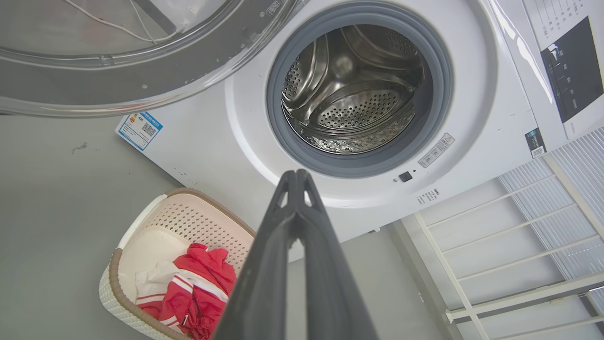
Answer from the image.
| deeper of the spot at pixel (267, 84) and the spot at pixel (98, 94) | The spot at pixel (267, 84). |
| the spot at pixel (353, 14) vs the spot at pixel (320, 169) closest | The spot at pixel (353, 14). |
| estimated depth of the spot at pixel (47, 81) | 21.1 centimeters. |
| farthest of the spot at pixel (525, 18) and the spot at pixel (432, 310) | The spot at pixel (432, 310). |
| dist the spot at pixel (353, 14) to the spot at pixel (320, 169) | 31.0 centimeters. |
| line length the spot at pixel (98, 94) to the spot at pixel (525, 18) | 57.5 centimeters. |
